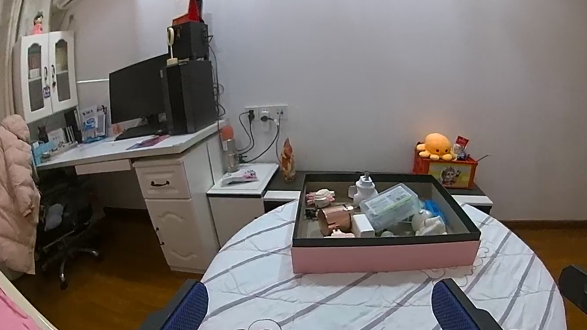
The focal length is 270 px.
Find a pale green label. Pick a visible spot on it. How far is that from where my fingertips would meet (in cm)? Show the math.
Where the fingertips would meet: at (316, 273), depth ≈ 13.1 cm
Pale green label: at (388, 206), depth ≈ 42.8 cm
Ahead = object depth - fingertip depth = 42.8 - 13.1 = 29.7 cm
Right of the fingertips ≈ 11.5 cm
Down from the fingertips ≈ -2.9 cm
Straight-line distance = √(ahead² + right² + down²) = √(29.7² + 11.5² + (-2.9)²) = 32.0 cm
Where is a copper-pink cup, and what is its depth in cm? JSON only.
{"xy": [334, 220], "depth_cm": 44.0}
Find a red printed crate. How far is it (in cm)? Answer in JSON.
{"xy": [451, 173], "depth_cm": 131.7}
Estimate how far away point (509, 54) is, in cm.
114.7
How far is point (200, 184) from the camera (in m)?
1.243
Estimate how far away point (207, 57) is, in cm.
125.7
